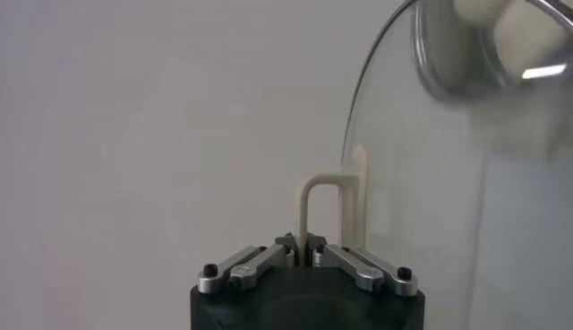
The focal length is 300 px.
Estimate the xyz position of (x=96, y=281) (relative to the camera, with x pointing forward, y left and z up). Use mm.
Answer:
(629, 409, -238)

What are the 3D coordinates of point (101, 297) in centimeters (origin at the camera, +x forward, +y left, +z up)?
(63.3, 40.0, -27.5)

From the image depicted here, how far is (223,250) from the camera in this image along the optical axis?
594mm

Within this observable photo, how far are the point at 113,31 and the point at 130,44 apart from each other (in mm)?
40

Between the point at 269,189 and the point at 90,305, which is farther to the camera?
the point at 90,305

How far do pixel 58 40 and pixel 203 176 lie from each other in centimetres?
38.4

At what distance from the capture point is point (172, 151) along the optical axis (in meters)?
0.581

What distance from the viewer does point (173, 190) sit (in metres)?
0.590

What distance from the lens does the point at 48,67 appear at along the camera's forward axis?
0.576m

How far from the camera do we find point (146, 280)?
2.044ft

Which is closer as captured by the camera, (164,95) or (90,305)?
(164,95)

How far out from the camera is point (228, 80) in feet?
1.811

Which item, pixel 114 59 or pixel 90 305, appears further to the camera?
pixel 90 305

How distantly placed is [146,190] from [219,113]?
8.62 inches

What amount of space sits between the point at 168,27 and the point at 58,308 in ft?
2.104

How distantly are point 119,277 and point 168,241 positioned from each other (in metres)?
0.141

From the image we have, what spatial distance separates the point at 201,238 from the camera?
0.596 meters

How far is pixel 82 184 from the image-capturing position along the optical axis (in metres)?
0.605

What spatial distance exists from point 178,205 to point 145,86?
0.790 ft

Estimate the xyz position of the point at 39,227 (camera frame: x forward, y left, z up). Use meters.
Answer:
(0.622, 0.525, -0.122)

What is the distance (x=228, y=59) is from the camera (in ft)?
1.799
